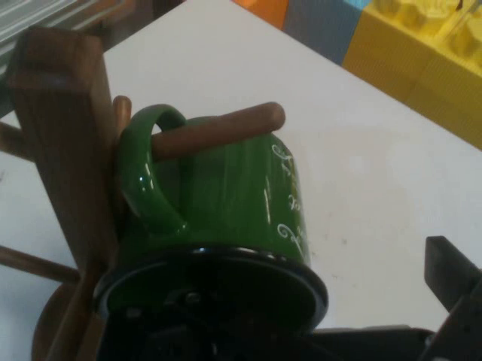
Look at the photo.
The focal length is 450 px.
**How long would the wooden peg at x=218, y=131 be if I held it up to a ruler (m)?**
~0.045 metres

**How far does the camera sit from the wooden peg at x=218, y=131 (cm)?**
~14.8 centimetres

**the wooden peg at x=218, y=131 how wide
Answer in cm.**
~1.0 centimetres

